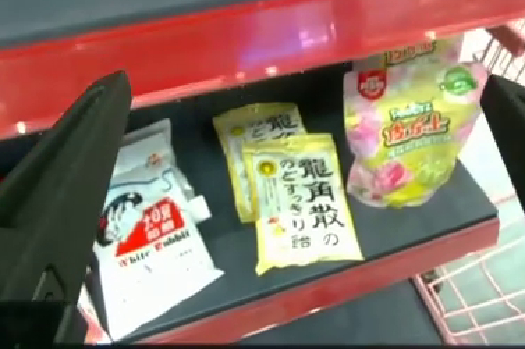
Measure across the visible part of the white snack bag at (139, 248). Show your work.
True size ≈ 11.7 cm
Opposite edges: (98, 265), (194, 226)
Size in pixels = √((194 − 98)² + (265 − 226)²) = 104 px
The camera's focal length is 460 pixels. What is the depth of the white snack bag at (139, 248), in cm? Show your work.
Depth = focal length × true size ÷ size in pixels = 460 × 11.7 ÷ 104 = 51.8 cm
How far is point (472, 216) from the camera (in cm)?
61.1
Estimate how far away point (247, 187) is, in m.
0.621
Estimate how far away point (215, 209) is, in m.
0.616
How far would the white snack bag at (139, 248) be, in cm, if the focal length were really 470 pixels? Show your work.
Depth = focal length × true size ÷ size in pixels = 470 × 11.7 ÷ 104 = 52.9 cm
